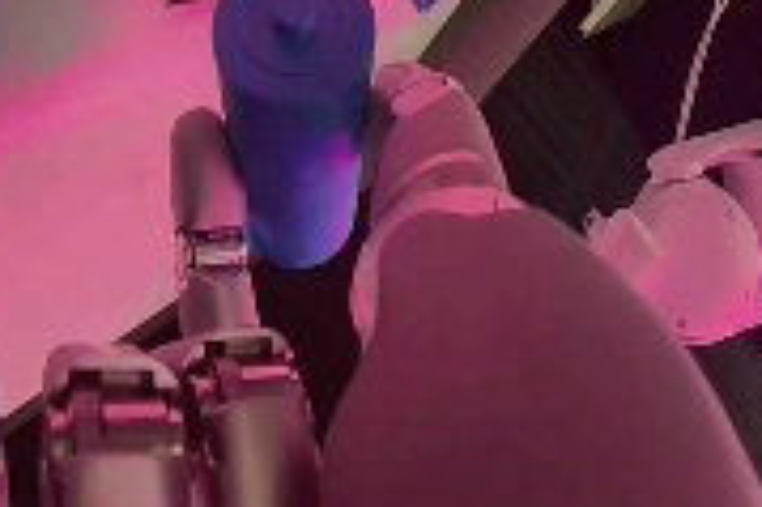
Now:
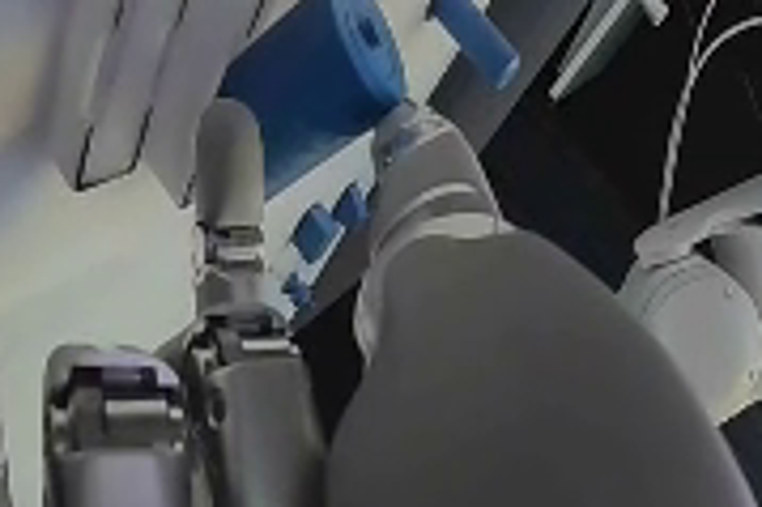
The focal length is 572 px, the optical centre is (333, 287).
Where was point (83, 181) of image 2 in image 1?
out of view
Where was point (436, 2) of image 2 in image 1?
out of view
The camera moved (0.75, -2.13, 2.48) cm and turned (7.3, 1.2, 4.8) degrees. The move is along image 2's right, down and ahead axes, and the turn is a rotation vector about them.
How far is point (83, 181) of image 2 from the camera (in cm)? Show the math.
Same point in image 1: out of view, so can't triangulate
Estimated depth ≈ 12.5 cm
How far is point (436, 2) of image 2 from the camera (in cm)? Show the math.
Same point in image 1: out of view, so can't triangulate
Estimated depth ≈ 22.6 cm
